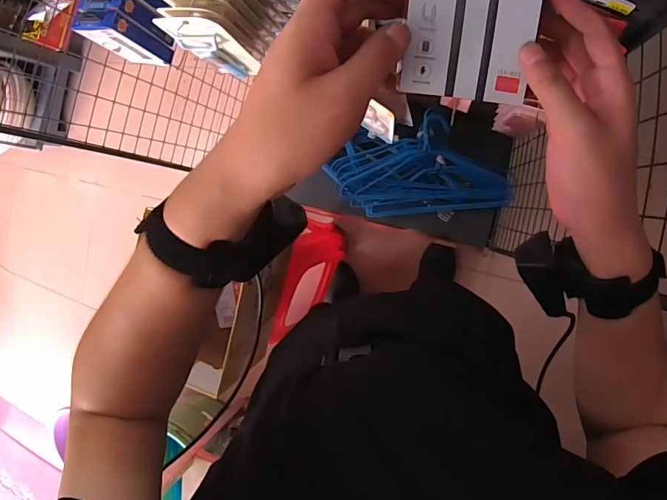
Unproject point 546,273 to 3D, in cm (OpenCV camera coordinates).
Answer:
(14.6, 1.6, 29.0)

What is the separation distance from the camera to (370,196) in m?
1.249

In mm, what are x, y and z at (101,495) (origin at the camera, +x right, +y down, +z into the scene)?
(-158, 166, 248)

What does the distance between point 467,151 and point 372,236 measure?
1.395 feet

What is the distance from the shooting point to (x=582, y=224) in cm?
24.9

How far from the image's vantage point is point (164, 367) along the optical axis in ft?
0.901

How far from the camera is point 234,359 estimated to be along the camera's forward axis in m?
0.819

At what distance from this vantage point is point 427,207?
125.3cm

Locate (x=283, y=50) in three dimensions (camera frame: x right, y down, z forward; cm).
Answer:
(-2.6, -10.0, 21.5)

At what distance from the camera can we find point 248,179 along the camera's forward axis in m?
0.230

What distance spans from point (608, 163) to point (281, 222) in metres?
0.210

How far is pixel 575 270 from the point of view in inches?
11.12

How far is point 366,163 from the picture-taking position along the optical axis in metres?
1.234

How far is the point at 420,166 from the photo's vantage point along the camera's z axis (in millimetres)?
1205
